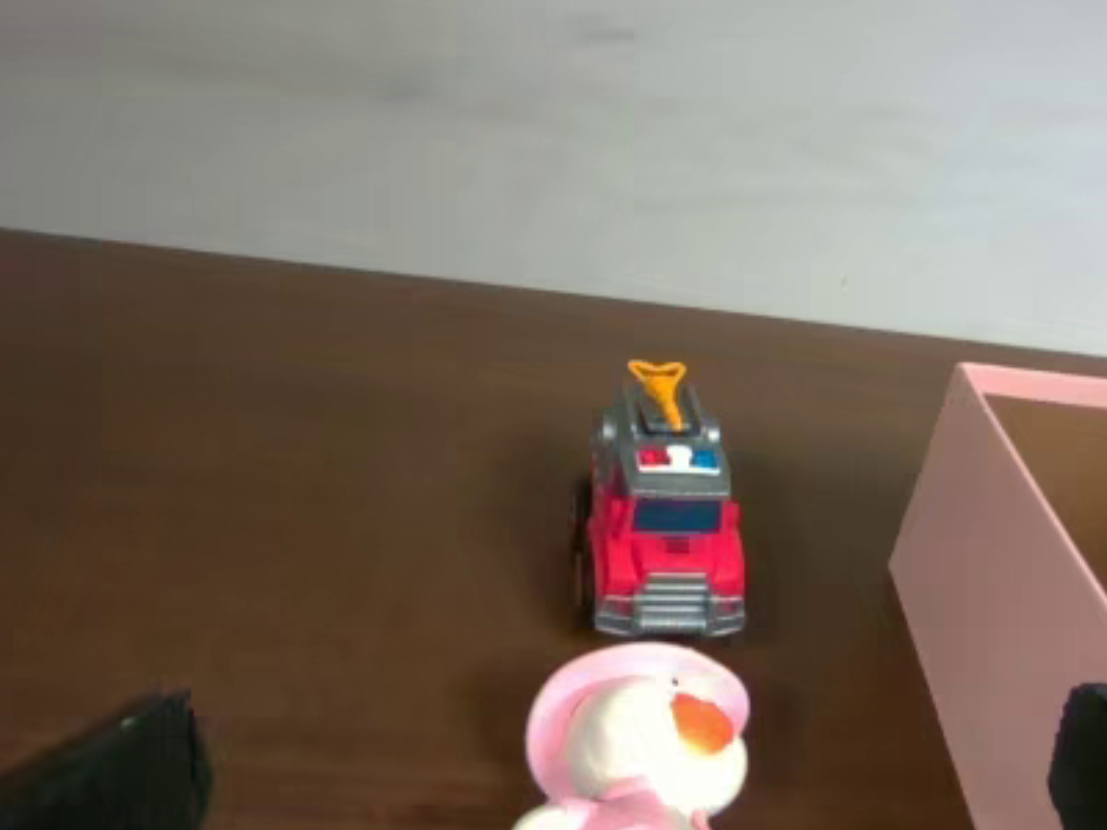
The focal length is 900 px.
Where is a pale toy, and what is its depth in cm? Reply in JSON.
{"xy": [643, 706], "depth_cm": 25.2}
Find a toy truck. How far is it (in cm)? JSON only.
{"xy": [654, 510], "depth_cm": 31.3}
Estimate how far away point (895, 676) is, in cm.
34.3
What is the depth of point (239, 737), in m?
0.287
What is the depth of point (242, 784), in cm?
27.3
